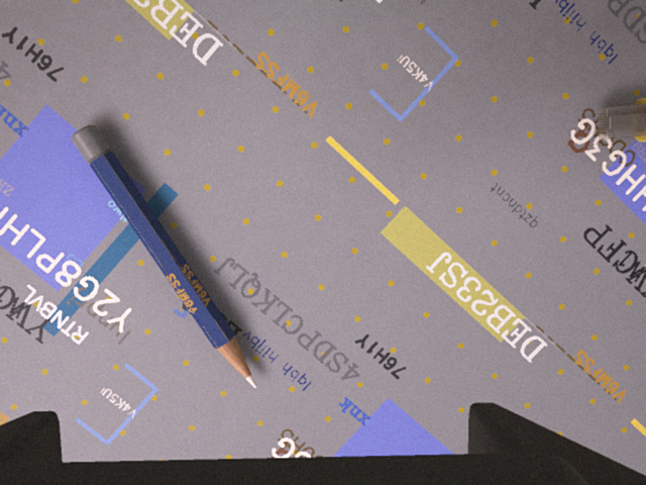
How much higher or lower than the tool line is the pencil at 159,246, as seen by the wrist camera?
up by 0.027 m
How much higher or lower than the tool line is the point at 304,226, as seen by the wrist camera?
up by 0.033 m
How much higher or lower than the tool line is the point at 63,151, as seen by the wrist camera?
up by 0.062 m
